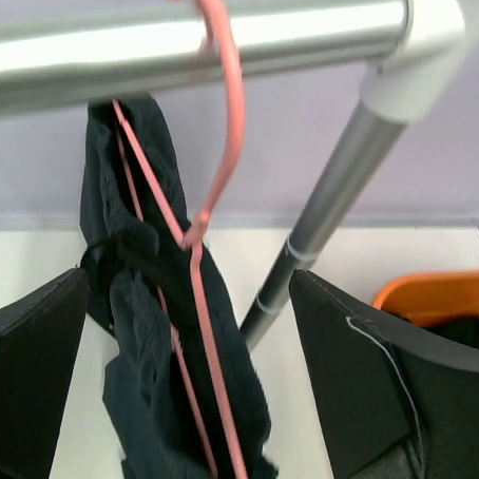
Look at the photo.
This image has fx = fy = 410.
You're trying to reach the black fabric located at [166, 441]. Move left or right? Reply in plain English.
Answer: In this image, the black fabric located at [166, 441] sits on the gripper's left.
